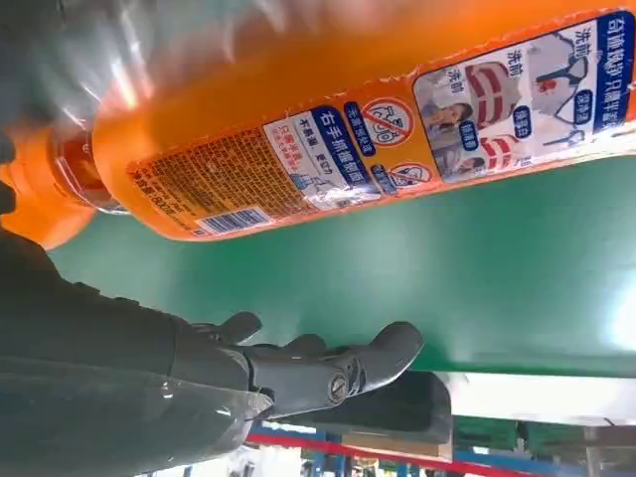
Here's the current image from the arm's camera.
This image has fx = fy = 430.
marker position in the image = Not in frame.
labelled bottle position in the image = 365,140
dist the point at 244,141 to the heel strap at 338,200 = Not found.
